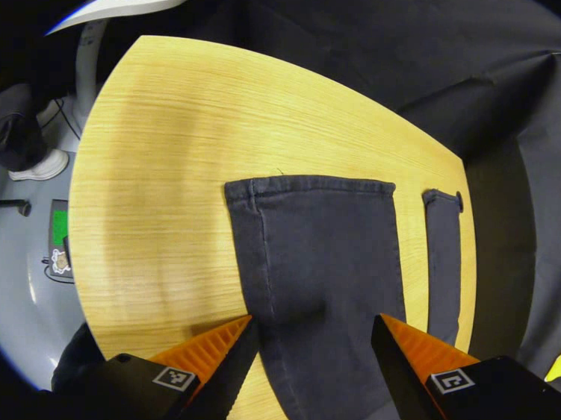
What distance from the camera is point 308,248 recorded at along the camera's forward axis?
169 millimetres

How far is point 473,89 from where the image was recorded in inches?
16.33

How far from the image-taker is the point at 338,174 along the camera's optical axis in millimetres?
207

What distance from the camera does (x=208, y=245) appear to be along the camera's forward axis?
13.8 cm

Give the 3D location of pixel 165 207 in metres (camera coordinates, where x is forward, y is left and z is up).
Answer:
(0.128, 0.068, 0.003)

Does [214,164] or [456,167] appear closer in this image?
[214,164]

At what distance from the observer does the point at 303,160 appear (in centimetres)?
18.9

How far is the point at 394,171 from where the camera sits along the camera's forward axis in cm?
26.3

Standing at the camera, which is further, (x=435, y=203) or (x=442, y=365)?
(x=435, y=203)

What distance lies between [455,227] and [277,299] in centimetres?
37.5

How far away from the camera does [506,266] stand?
37.3 cm

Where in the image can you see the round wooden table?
[174,177]

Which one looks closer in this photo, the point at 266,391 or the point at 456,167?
the point at 266,391

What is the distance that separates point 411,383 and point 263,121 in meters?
0.20

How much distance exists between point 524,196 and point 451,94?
1.237 ft

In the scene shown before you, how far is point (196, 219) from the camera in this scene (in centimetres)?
13.7

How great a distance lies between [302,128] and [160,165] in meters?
0.12

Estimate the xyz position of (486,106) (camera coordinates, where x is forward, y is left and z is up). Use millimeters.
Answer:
(411, -538, 348)
